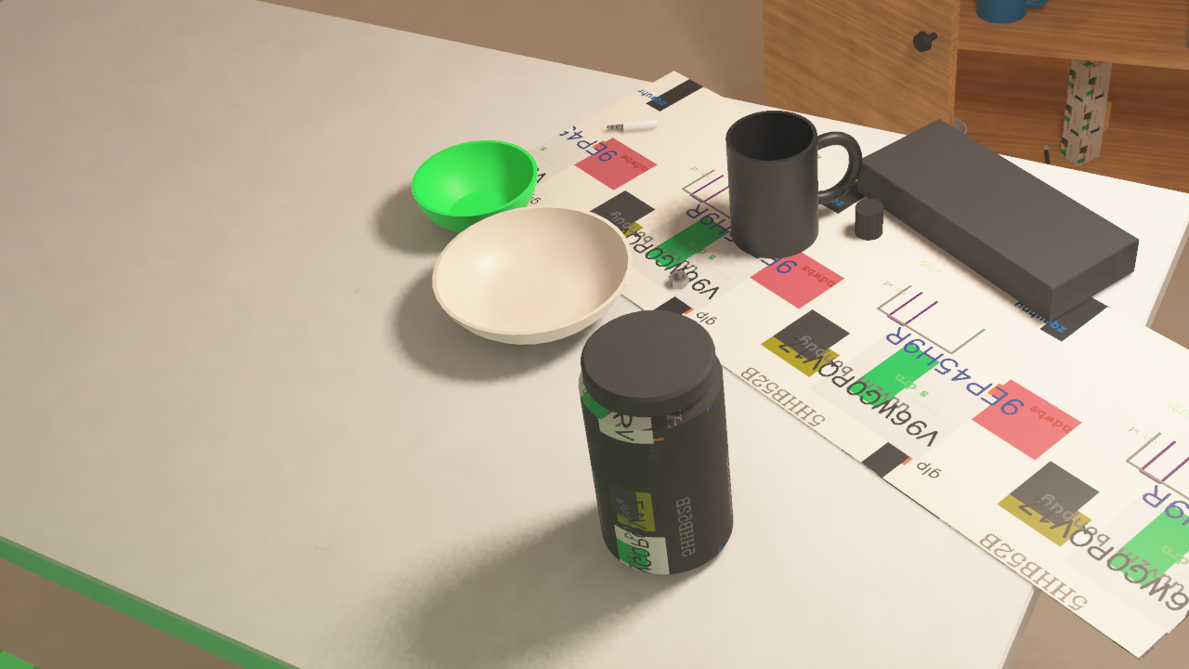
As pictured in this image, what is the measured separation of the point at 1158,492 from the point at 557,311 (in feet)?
1.395

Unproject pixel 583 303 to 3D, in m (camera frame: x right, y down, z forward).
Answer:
(-0.008, -0.023, 1.101)

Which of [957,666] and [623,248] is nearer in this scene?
[957,666]

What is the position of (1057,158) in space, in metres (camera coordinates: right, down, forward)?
(0.765, -0.291, 2.501)

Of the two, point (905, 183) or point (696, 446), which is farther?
point (905, 183)

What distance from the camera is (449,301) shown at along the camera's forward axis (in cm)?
108.7

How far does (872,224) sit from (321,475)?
437mm

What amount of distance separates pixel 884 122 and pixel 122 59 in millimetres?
1150

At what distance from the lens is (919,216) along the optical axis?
1.114m

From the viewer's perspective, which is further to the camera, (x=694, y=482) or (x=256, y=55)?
(x=256, y=55)

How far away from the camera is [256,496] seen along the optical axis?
100.0 cm

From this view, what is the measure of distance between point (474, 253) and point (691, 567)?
0.335 metres

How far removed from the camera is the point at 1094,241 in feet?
3.446

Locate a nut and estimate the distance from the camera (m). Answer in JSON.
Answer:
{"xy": [680, 277], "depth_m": 1.113}

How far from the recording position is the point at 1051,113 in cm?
259.6

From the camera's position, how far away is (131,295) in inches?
46.29

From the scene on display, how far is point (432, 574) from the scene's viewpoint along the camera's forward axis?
934 millimetres

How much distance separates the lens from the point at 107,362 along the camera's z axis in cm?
111.8

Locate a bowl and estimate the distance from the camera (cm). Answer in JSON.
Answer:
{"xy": [474, 182], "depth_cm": 121.9}
